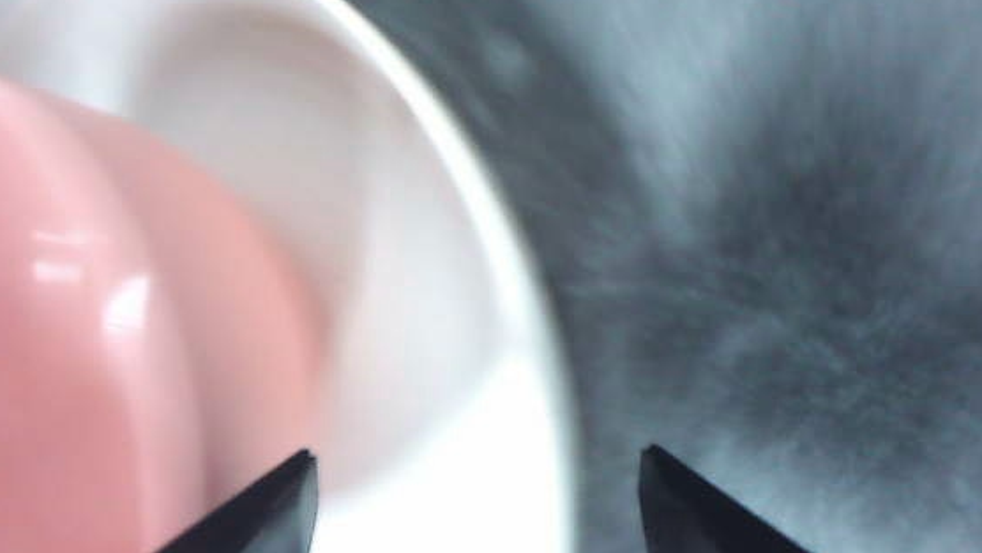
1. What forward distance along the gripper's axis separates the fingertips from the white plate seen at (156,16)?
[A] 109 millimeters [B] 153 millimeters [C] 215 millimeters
A
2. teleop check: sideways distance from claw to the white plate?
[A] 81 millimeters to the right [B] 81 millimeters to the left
B
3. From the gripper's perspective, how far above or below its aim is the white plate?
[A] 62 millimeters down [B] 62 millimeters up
B
